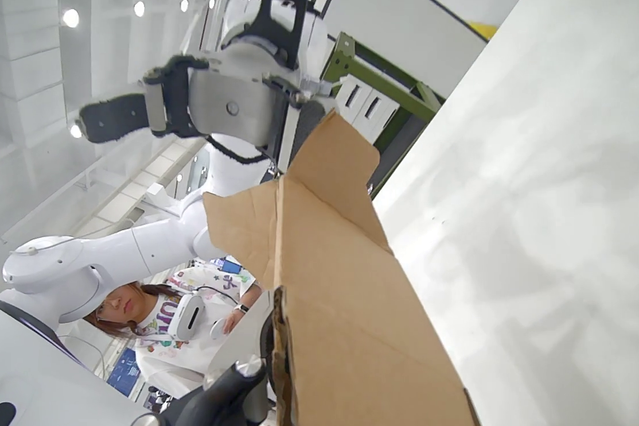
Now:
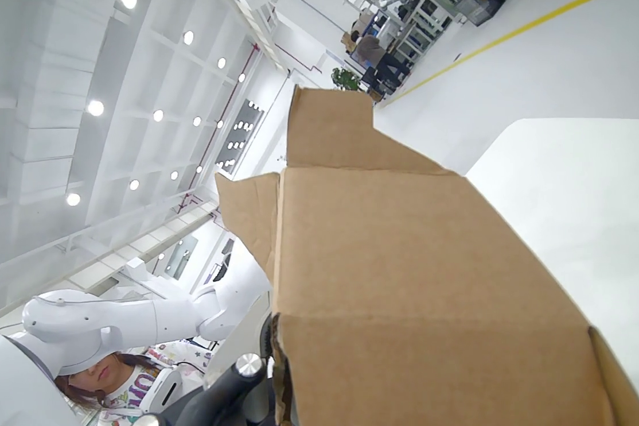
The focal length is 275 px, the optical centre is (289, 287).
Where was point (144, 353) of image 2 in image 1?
[165, 282]
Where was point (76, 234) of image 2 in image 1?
[90, 168]
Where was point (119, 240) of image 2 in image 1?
[133, 167]
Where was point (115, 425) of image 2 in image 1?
[151, 349]
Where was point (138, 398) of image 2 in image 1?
[166, 324]
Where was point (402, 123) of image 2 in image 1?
out of view
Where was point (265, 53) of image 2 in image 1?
out of view
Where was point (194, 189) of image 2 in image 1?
hidden
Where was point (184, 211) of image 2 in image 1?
hidden
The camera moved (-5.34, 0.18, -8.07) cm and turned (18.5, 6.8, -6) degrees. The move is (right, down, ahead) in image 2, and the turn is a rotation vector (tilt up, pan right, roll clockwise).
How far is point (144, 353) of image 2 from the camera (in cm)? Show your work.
Match in image 1: (165, 282)
Lens distortion: small
Without the rotation = (165, 282) rotated by (-18.5, -6.8, 6) degrees = (113, 359)
Disparity in x = 113 - 144 = -31 px
Pixels from centre = 113 - 289 = -176 px
Depth = (focal length · move right - pixels from centre · move ahead) / disparity = (275 · (-5.34) - (-176) · (-8.07)) / (-31) = (-1468.5 - 1420.32) / (-31) = -2888.82 / (-31) = 93.2 cm
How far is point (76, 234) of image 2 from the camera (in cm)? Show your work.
Match in image 1: (90, 168)
Lens distortion: small
Without the rotation = (90, 168) rotated by (-18.5, -6.8, 6) degrees = (68, 236)
Disparity in x = 68 - 76 = -8 px, too small to triangulate
Depth ≈ 489.6 cm
